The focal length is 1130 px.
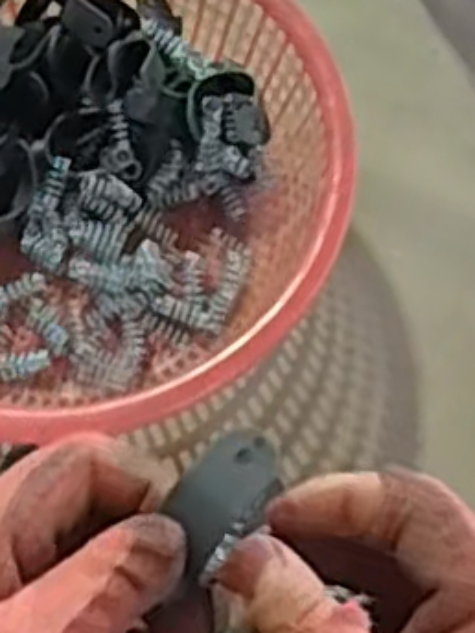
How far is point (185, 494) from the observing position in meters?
0.31

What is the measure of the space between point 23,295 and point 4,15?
17.5 cm

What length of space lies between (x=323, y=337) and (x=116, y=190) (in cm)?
14.3

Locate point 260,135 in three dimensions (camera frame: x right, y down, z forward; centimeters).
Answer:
(1.3, -10.3, 63.1)

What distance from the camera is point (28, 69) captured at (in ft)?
2.06

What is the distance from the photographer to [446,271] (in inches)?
26.15

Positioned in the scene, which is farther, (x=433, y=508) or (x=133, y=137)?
(x=133, y=137)

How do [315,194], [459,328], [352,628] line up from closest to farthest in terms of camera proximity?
[352,628] → [315,194] → [459,328]

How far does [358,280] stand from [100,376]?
0.520ft

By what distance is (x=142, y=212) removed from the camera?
0.65 meters

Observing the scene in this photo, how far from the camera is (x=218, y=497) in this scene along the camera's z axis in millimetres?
309

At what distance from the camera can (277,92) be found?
0.64m

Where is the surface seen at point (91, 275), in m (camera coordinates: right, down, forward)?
(-0.081, -0.023, 0.624)

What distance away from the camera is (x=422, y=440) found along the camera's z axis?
622 mm

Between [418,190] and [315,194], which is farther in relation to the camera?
[418,190]

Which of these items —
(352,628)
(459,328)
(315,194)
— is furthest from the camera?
(459,328)

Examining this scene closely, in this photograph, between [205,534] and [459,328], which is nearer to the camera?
[205,534]

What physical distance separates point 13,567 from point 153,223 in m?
0.36

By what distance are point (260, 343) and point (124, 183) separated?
152 millimetres

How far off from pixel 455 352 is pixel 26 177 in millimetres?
262

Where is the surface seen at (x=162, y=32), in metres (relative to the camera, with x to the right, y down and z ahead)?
(-0.043, -0.162, 0.630)

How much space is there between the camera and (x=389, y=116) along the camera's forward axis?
695 mm

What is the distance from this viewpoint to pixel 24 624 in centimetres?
29.2
